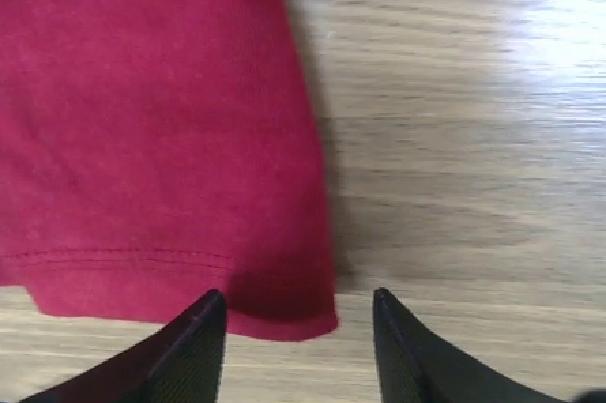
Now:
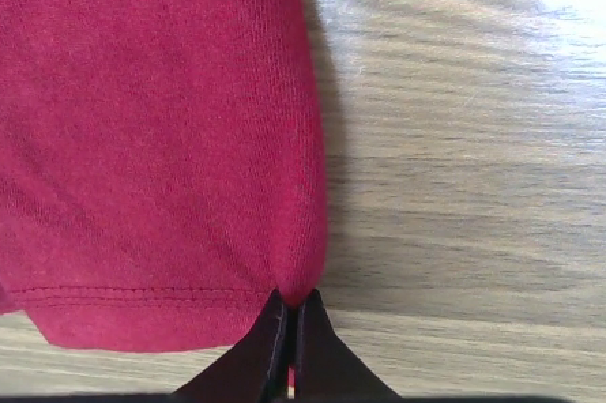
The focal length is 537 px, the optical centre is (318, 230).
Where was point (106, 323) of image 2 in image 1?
[94, 290]
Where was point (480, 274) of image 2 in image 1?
[443, 231]
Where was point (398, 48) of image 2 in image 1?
[362, 13]
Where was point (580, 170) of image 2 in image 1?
[527, 125]
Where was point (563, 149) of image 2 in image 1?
[511, 105]
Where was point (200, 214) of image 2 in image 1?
[185, 177]
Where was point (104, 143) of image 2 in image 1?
[96, 109]
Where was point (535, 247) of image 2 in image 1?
[492, 202]
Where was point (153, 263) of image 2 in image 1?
[139, 228]
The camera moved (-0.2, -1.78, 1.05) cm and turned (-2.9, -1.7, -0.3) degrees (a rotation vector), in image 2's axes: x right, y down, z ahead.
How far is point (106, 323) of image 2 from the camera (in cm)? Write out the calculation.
Match in image 1: (94, 290)
Lens distortion: small
Without the rotation = (94, 290) rotated by (2.9, 1.7, 0.3) degrees = (113, 261)
Shift in y = 261 - 323 = -62 px
Pixels from centre = 261 - 230 = 31 px
Depth = (focal length * move down - pixels from centre * move ahead) / shift = (537 * (-1.78) - 31 * 1.05) / (-62) = (-955.86 - 32.55) / (-62) = -988.41 / (-62) = 15.9 cm
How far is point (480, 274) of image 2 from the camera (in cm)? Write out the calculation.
Match in image 1: (443, 231)
Lens distortion: small
Without the rotation = (443, 231) rotated by (2.9, 1.7, 0.3) degrees = (460, 204)
Shift in y = 204 - 274 = -70 px
Pixels from centre = 204 - 230 = -26 px
Depth = (focal length * move down - pixels from centre * move ahead) / shift = (537 * (-1.78) - (-26) * 1.05) / (-70) = (-955.86 - (-27.3)) / (-70) = -928.56 / (-70) = 13.3 cm
